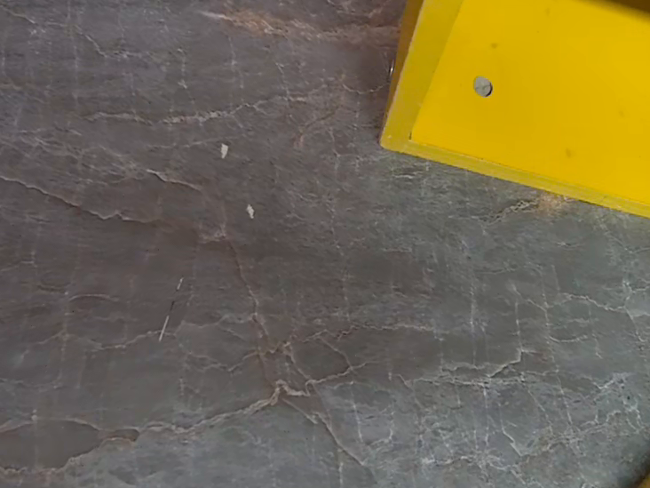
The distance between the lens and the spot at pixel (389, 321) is 259 millimetres.
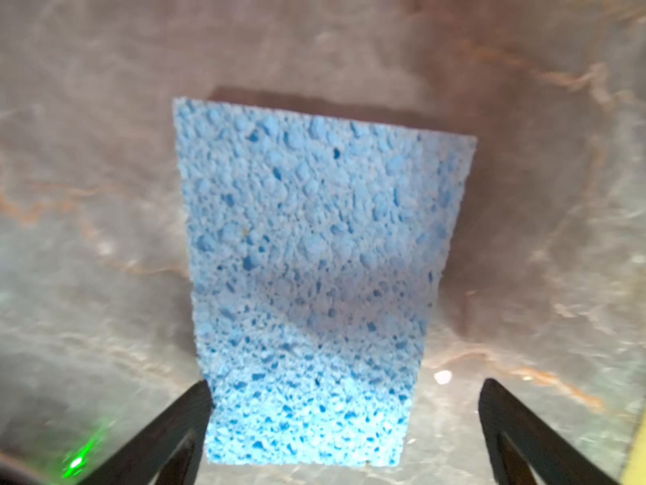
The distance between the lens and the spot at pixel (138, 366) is 112 millimetres.
